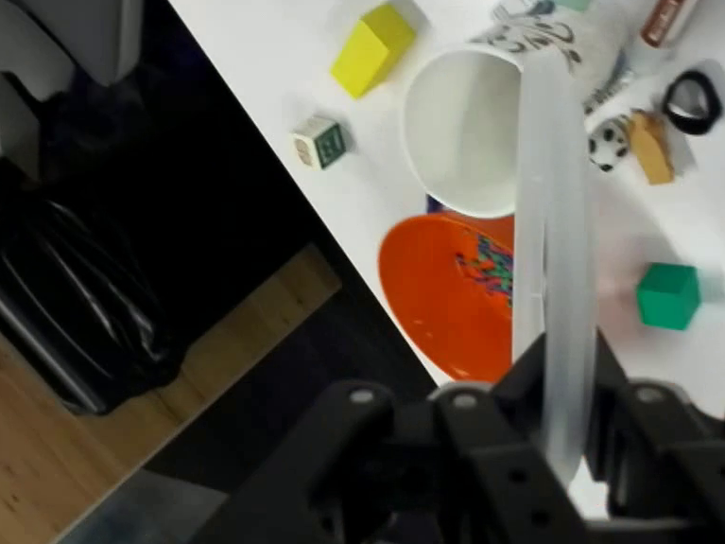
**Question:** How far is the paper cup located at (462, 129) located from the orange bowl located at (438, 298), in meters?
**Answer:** 0.230 m

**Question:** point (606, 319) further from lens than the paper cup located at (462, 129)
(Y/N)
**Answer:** Y

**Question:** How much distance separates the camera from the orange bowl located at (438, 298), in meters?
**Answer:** 0.561 m

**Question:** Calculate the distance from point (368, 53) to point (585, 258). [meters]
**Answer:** 0.365 m

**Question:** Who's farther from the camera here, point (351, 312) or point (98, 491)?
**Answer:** point (351, 312)

